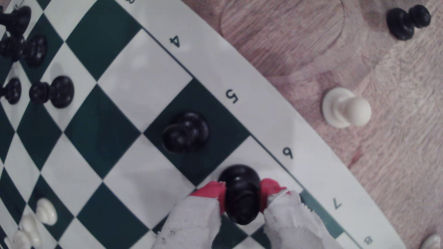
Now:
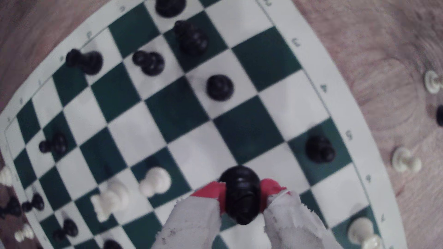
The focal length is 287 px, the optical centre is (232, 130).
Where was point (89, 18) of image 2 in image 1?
out of view
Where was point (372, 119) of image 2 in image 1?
[268, 58]
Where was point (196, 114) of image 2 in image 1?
[52, 127]
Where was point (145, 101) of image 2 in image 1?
[18, 128]
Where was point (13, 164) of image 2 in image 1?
out of view
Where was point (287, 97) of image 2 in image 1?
[130, 71]
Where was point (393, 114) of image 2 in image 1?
[304, 42]
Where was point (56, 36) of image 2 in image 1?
out of view
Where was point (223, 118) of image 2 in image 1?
[74, 122]
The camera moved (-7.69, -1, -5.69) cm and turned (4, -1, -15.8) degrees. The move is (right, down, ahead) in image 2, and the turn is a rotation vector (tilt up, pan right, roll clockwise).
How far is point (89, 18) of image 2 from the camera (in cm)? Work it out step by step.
Match in image 1: out of view, so can't triangulate
Depth by eye ≈ 20.3 cm
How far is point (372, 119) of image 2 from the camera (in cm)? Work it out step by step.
Match in image 1: (268, 58)
Lens distortion: too large to triangulate
Depth by eye ≈ 18.7 cm
